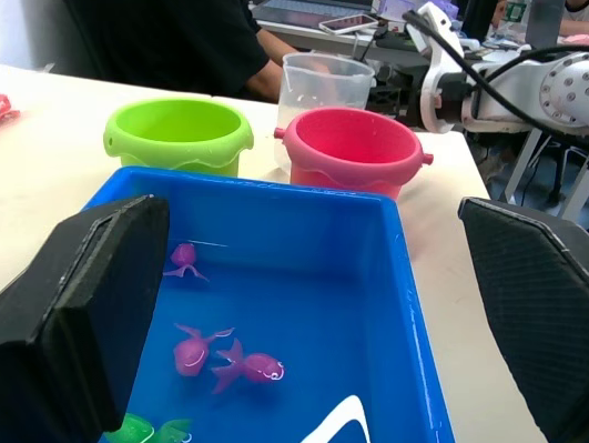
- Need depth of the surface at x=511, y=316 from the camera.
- About 0.079 metres
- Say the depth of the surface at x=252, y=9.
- About 1.191 metres
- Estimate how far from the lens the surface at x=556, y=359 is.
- About 0.067 metres
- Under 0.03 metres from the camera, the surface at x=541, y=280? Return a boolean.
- False
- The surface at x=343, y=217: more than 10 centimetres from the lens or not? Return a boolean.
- True
